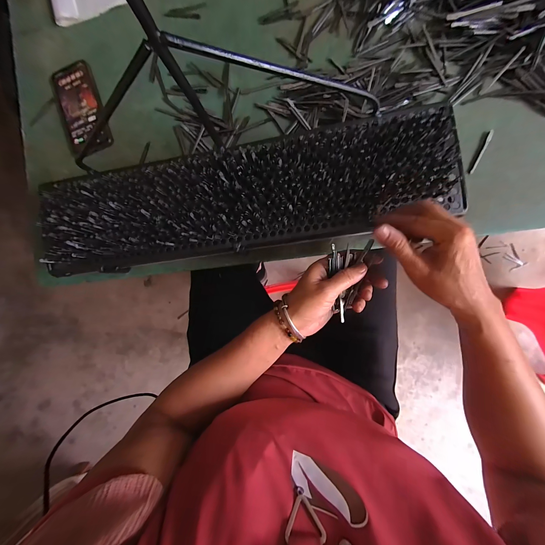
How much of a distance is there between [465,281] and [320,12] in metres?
0.469

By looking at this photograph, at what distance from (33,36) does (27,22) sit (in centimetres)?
3.4

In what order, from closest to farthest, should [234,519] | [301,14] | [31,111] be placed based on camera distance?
1. [234,519]
2. [301,14]
3. [31,111]

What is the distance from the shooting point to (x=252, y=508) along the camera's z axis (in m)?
0.178

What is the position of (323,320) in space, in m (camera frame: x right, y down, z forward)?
(0.063, 0.060, 0.292)

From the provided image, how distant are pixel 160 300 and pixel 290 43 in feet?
3.262

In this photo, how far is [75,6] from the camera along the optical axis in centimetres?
43.0

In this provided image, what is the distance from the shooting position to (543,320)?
785 millimetres

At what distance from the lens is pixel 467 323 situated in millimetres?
234

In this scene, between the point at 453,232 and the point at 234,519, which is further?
the point at 453,232

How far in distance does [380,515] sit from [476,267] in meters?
0.226

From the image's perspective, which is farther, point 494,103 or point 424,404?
point 424,404

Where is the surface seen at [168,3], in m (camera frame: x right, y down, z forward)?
(-0.187, -0.482, 0.420)

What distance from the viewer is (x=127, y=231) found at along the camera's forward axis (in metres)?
0.327

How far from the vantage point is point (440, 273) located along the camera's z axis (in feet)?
0.744

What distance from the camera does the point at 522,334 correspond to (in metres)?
0.895

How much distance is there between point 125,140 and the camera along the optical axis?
42.5 cm

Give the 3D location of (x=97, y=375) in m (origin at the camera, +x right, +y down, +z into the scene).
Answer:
(-0.849, 0.502, 1.139)

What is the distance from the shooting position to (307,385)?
323 mm

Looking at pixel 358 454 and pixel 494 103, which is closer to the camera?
pixel 358 454

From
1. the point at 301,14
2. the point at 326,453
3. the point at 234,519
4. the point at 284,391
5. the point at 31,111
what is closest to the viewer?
the point at 234,519

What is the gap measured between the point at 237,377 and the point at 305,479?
123 mm

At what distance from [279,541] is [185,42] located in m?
0.386
